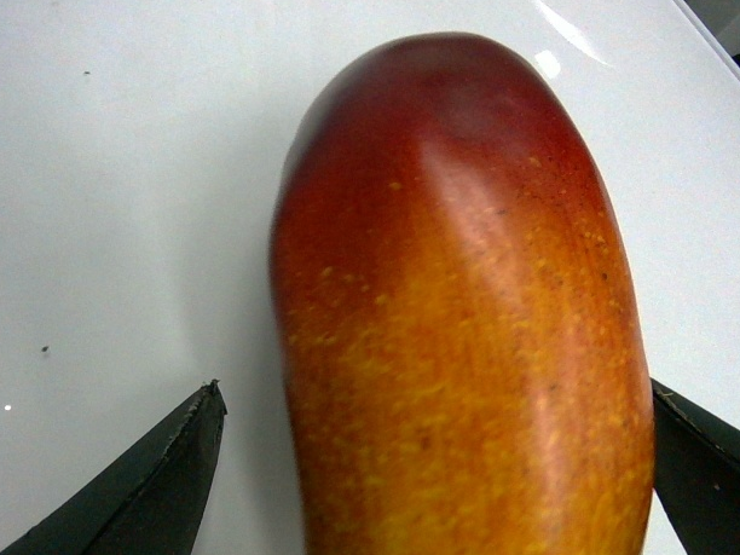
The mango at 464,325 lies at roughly six centimetres from the camera.
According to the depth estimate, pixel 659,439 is nine centimetres from the camera.
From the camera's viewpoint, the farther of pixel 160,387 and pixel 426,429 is pixel 160,387.
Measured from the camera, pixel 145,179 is twelve centimetres away.
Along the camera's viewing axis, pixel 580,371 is six centimetres out.
